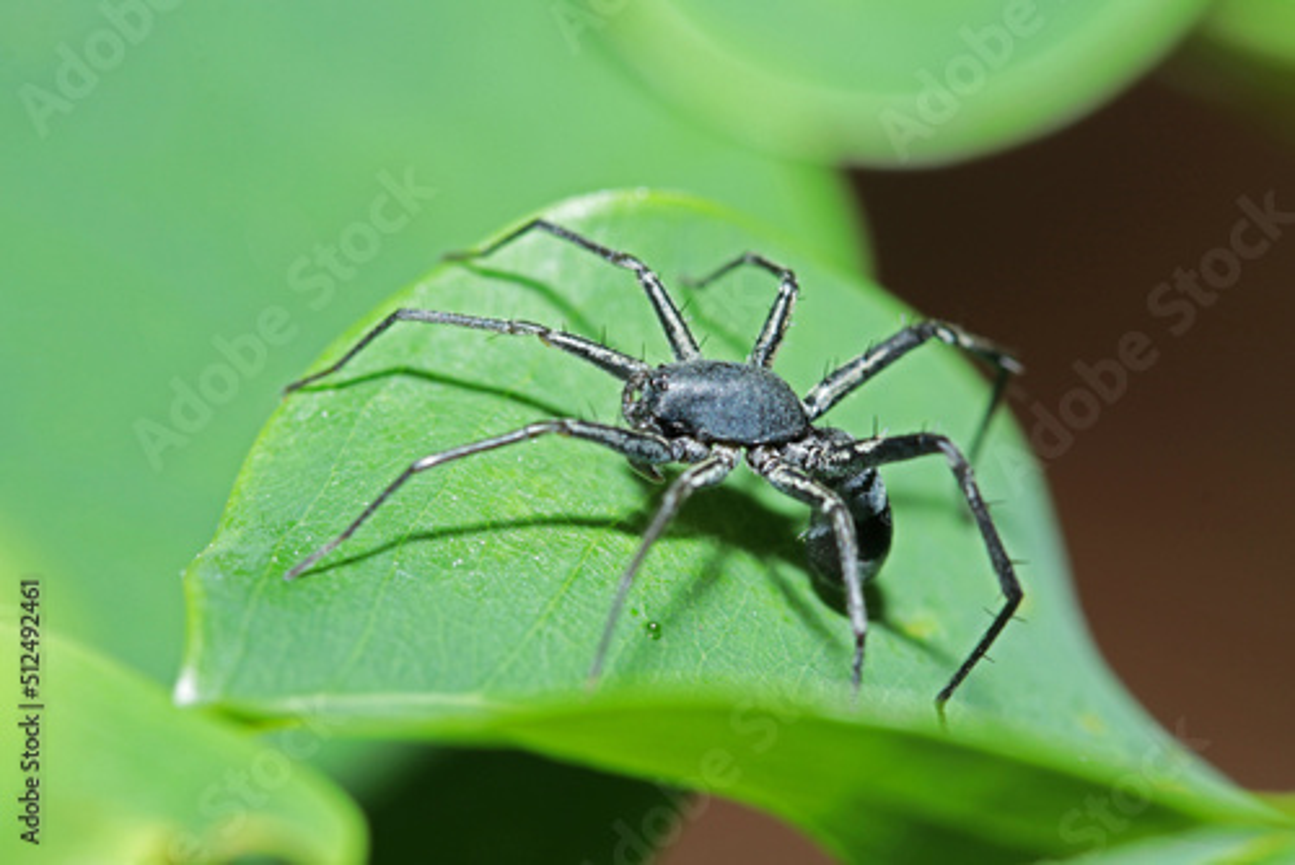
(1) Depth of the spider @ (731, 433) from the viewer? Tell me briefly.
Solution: Close to 4.6 centimetres.
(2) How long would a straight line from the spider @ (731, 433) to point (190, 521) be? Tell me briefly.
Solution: I get 1.2 centimetres.
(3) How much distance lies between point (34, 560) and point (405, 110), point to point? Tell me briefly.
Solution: I get 1.5 centimetres.
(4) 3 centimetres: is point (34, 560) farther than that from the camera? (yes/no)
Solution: Yes.
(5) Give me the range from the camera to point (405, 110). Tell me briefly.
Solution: Its depth is about 4.9 centimetres.
